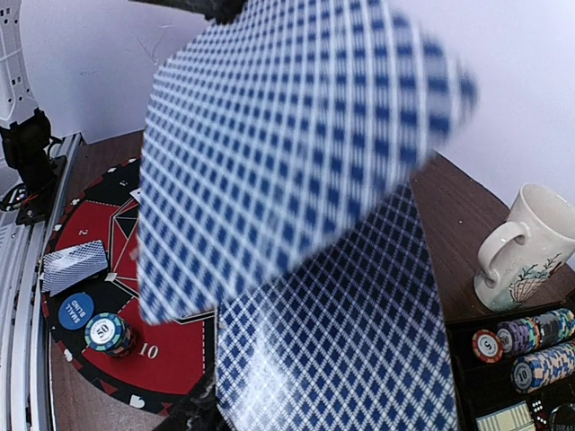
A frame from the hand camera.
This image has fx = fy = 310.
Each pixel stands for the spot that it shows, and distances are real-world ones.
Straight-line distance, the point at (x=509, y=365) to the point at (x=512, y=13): 51.9 cm.
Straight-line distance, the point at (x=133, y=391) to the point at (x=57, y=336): 11.6 cm.
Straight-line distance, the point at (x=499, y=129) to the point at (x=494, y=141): 2.5 cm.
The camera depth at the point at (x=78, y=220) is 37.7 cm.
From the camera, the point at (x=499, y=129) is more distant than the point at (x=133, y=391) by 21.9 cm.
